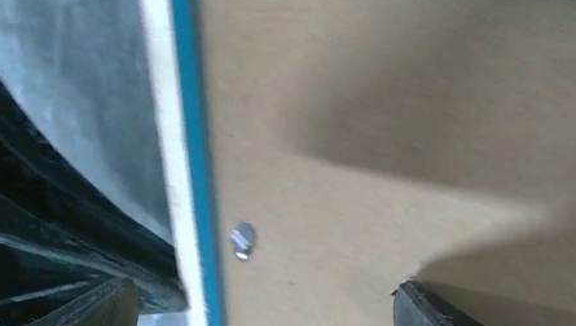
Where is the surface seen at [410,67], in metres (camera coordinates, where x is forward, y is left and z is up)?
(0.127, -0.027, 0.021)

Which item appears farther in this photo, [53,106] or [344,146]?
[53,106]

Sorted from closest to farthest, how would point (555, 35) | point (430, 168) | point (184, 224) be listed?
point (555, 35) → point (430, 168) → point (184, 224)

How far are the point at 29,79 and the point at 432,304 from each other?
0.917 ft

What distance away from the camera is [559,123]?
4.31 inches

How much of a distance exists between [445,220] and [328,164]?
0.122 ft

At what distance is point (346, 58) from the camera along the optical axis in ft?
0.46

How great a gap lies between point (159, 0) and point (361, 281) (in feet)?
0.34

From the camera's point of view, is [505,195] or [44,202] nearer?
[505,195]

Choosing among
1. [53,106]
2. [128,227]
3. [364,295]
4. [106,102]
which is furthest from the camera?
[53,106]

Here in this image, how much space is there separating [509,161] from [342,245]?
6.1cm

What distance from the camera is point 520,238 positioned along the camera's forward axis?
0.404ft

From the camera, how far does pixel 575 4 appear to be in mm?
100

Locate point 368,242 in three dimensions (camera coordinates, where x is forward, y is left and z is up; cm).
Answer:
(15.7, -2.3, -2.3)

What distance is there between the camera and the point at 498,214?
125mm

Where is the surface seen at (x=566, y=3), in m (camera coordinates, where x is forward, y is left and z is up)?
(0.101, -0.049, 0.028)

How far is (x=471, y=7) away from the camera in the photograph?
113 mm

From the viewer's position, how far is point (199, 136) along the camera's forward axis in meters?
0.19

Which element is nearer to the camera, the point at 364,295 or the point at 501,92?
the point at 501,92

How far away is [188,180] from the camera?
0.20 meters

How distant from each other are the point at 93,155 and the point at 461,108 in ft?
0.74

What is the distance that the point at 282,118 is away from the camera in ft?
0.54

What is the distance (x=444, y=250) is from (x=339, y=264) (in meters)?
0.04
